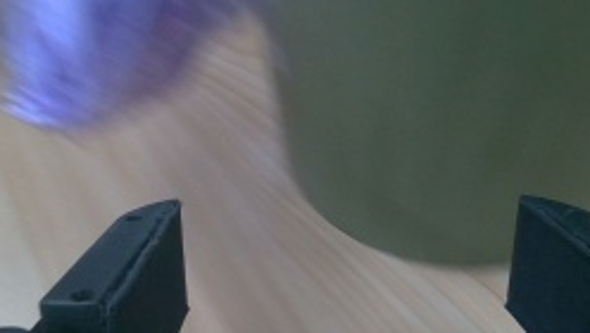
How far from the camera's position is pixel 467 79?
15.2 centimetres

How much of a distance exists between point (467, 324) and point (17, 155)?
0.745 feet

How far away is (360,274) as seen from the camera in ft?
0.666

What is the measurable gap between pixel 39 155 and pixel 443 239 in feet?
0.657

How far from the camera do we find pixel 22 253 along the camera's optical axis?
0.713ft

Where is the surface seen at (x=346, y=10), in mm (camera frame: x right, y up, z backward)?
(15, 46, -154)

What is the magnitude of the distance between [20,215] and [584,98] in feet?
0.752

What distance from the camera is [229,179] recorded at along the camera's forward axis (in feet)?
0.800

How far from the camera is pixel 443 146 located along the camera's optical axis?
6.69 inches

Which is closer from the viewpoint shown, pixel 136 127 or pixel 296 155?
pixel 296 155

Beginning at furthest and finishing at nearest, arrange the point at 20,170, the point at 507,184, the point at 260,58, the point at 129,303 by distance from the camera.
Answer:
the point at 260,58 > the point at 20,170 > the point at 507,184 > the point at 129,303

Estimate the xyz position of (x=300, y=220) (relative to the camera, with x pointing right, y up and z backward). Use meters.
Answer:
(0.003, -0.023, -0.224)

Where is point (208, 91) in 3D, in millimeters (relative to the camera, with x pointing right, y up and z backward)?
(-49, 42, -294)

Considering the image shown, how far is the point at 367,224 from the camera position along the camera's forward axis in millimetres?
208

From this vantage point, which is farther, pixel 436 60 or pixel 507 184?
pixel 507 184

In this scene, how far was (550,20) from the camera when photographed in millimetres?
137

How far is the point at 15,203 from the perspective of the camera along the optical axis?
0.239 metres

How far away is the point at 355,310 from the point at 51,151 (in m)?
0.175

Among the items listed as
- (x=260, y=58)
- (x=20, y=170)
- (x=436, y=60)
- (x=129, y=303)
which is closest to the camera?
(x=129, y=303)

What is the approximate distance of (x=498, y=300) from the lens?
19.1 cm

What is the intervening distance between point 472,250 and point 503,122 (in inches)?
2.37

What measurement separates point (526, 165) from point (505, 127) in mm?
20

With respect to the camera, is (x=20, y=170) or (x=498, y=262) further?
(x=20, y=170)
